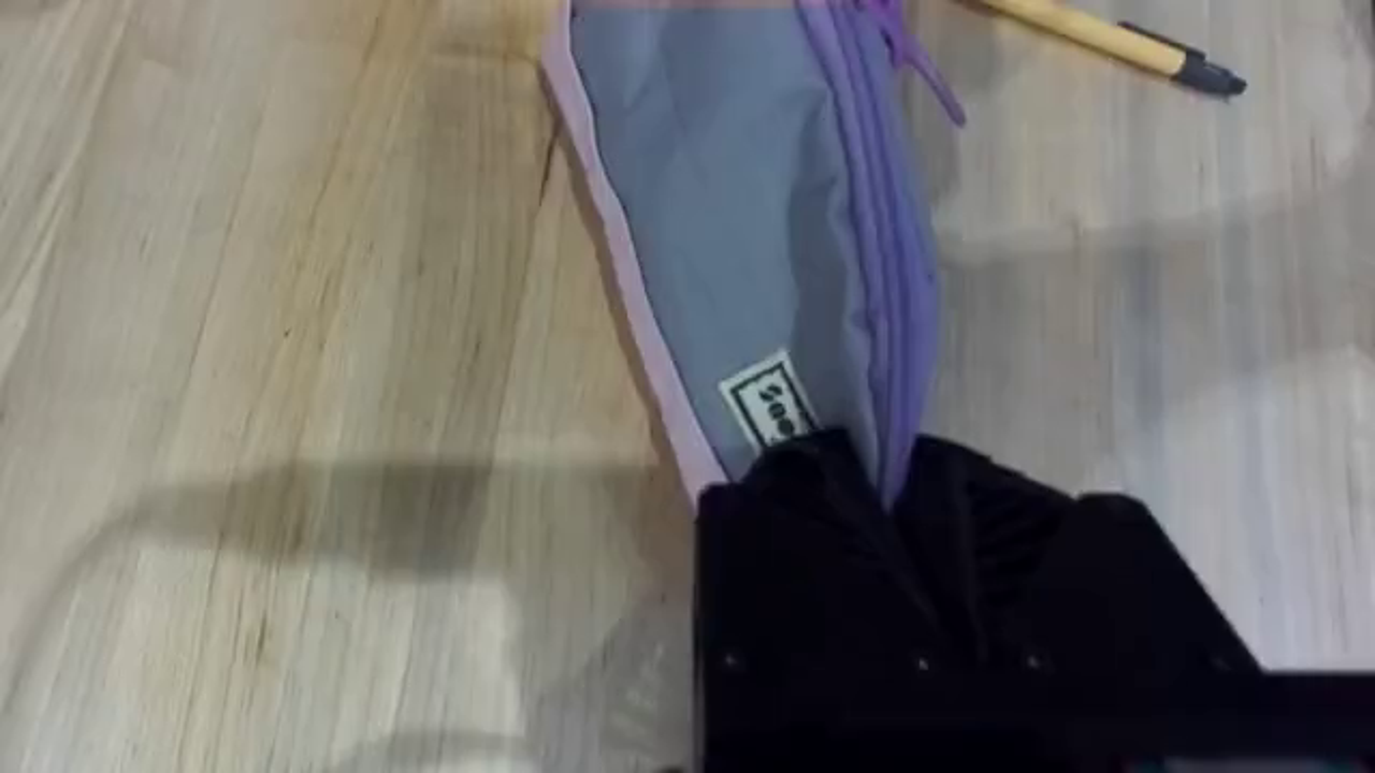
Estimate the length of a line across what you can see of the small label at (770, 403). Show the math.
Actual size ≈ 1.8 cm
Edges: (738, 420), (800, 389)
Size in the image = sqrt((800 - 738)^2 + (420 - 389)^2) = 69 px
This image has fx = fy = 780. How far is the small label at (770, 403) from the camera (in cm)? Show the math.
Depth = focal length * actual size / size in the image = 780 * 1.8 / 69 = 20.3 cm
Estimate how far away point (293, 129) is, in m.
0.256
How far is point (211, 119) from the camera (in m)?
0.251
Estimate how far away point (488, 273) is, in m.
0.260
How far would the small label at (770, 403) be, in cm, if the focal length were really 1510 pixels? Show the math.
Depth = focal length * actual size / size in the image = 1510 * 1.8 / 69 = 39.4 cm
